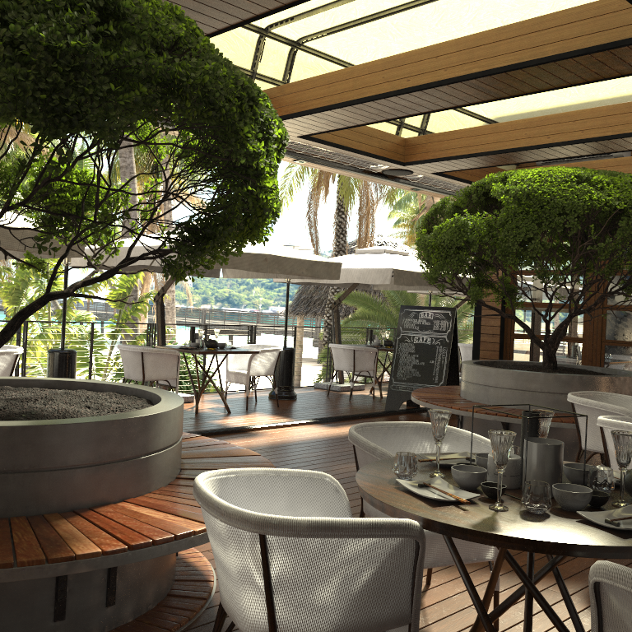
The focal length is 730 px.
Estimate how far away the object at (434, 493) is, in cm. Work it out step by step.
Edges: (397, 479), (475, 498)
True size ≈ 25.2 cm
Apparent size = √((475 - 397)² + (498 - 479)²) = 80 px
Distance from the camera = focal length · true size / apparent size = 730 · 25.2 / 80 = 229.9 cm
